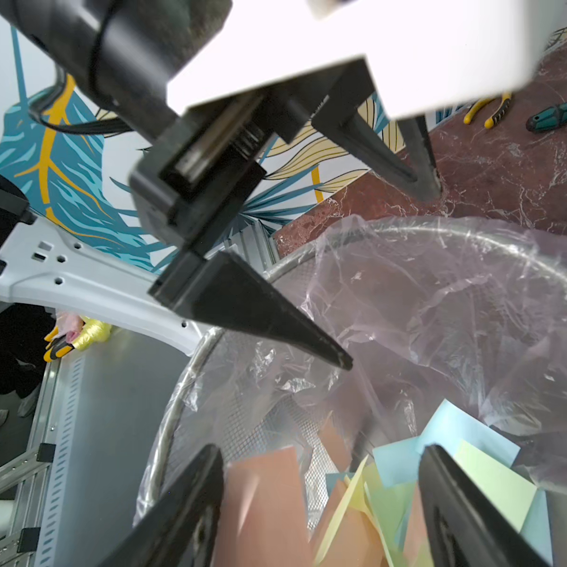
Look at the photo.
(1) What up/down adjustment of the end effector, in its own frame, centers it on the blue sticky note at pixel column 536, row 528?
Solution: 5.8 inches down
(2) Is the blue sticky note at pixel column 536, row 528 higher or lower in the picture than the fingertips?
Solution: lower
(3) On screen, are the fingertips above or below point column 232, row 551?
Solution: above
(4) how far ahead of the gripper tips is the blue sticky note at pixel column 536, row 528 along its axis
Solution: 2.4 inches
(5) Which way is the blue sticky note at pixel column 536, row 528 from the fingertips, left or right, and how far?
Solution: 5.7 inches to the right
